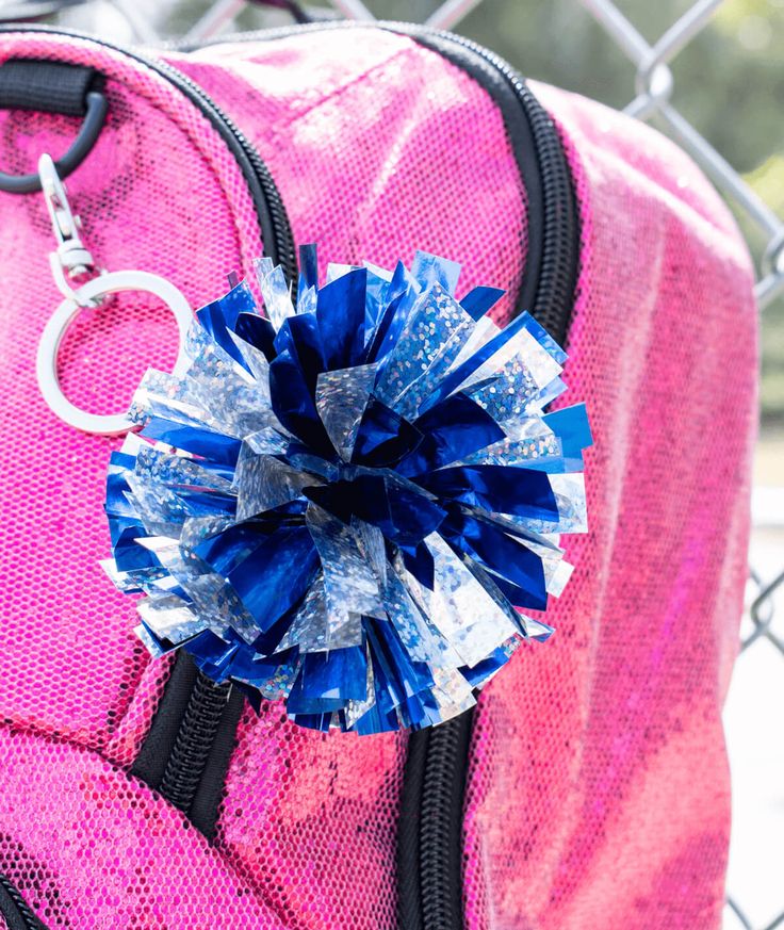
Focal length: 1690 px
the spot at 278,441 camera range (m): 0.28
distance camera to the metal keyring @ 65,321 (m): 0.34
far object the spot at 359,585 vs the spot at 454,153: spot at 454,153
viewer distance to the silver swivel clasp @ 64,232 (m): 0.34
the spot at 55,652 depth value (m): 0.32
the spot at 359,585–the metal keyring @ 65,321 distance (m): 0.10
straight-line distance the silver swivel clasp @ 64,232 to the spot at 55,652 (m): 0.09
the spot at 278,441 / the spot at 454,153 distance (m): 0.11
